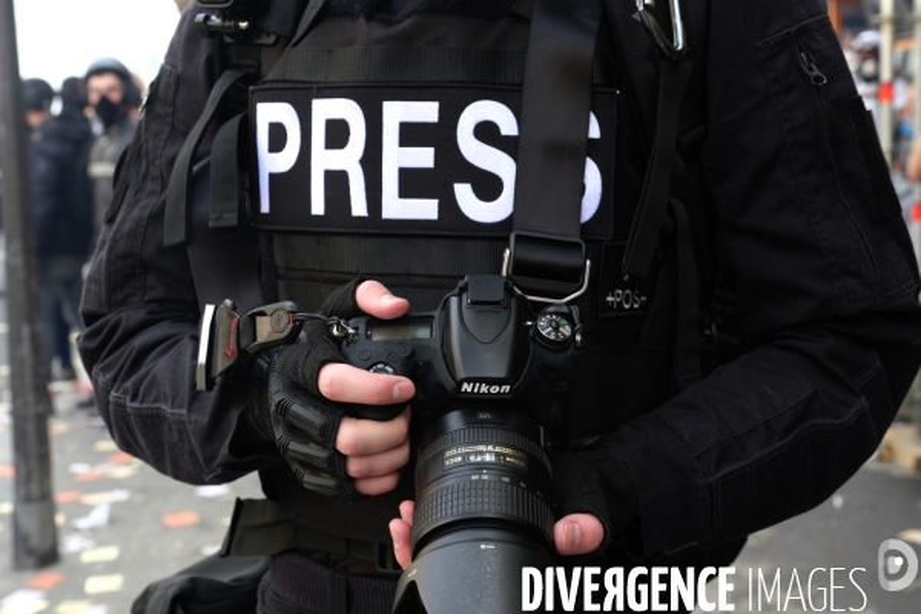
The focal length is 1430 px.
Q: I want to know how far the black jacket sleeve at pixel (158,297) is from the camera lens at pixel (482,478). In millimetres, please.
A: ~380 millimetres
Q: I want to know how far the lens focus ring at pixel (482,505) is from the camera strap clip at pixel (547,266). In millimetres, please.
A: ~190 millimetres
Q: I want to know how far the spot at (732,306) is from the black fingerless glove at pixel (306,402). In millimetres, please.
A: ~325 millimetres
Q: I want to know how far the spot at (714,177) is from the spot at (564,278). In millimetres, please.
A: ~145 millimetres
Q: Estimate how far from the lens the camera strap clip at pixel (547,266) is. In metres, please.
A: Roughly 0.908 metres.
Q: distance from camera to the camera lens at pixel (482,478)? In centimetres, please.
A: Its depth is about 79.3 centimetres.
